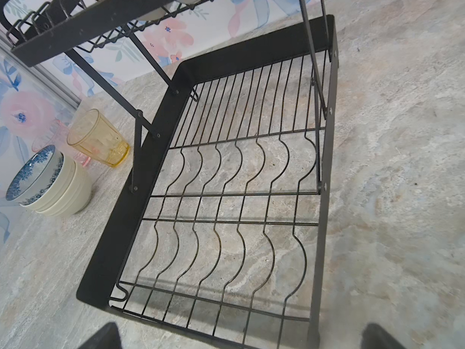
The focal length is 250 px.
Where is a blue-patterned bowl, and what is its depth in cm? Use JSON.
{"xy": [33, 174], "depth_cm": 47.0}
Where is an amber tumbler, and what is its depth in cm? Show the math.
Position in the image: (98, 139)
Edges: (84, 154), (113, 126)
Span in the image = √((113 - 84)² + (154 - 126)²) = 40 px
Real span ≈ 7.4 cm
Depth = focal length · real span / span in the image = 250 · 7.4 / 40 = 46.2 cm
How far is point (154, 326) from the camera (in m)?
0.281
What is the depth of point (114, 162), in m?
0.530
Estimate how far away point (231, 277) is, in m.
0.312
